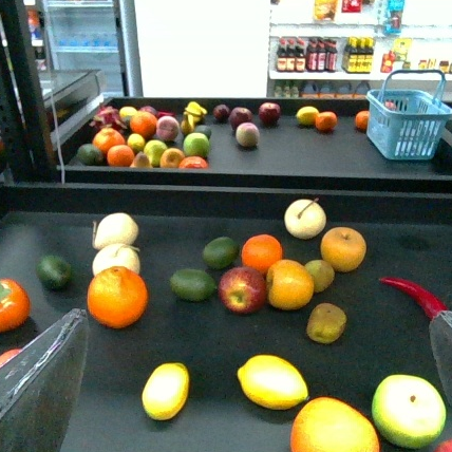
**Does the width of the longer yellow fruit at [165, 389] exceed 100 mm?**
No

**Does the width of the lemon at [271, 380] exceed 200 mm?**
No

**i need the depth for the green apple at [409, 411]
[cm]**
Around 49.3 cm

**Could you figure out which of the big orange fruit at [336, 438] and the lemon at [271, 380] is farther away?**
The lemon

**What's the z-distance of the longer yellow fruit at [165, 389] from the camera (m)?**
Around 0.542 m

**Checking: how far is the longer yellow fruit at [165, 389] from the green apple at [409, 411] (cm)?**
Around 29.9 cm

